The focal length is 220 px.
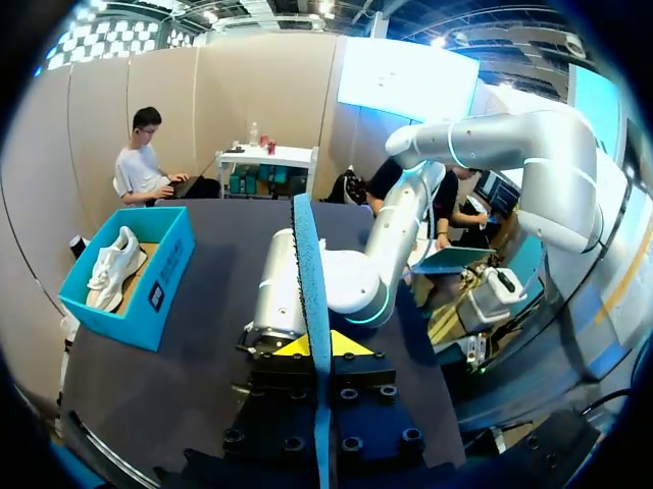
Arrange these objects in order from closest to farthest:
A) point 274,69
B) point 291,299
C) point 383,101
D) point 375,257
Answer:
point 291,299 → point 375,257 → point 383,101 → point 274,69

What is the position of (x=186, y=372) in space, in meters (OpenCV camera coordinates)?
(-0.281, 0.250, 0.317)

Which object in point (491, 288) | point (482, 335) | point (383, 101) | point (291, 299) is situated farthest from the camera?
point (383, 101)

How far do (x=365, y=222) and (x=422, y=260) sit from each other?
282mm

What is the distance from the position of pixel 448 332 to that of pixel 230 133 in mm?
2755

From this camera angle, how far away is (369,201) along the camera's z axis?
1.161 m

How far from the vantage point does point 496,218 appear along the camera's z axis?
176.0 centimetres

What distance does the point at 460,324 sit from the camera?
141.8 centimetres

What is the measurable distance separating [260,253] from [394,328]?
42.7cm

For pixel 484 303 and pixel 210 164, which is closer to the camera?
pixel 484 303

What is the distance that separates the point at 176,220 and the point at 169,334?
285 millimetres

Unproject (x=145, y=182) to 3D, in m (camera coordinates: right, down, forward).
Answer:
(-1.318, -0.489, 1.120)

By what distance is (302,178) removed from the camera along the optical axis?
1.618 m

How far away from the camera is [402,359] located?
1.385 ft

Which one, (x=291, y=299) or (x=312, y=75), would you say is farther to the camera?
(x=312, y=75)

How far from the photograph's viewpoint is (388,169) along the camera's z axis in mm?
1087

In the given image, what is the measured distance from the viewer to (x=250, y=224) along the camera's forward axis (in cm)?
72.4

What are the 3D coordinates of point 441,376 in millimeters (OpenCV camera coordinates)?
(272, 298, 387)

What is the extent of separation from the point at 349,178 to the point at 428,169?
44.84 inches

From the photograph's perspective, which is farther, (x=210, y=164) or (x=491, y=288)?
(x=210, y=164)

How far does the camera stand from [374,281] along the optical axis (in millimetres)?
313

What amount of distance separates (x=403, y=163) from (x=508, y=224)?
2.298m

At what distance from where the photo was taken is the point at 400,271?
395 millimetres
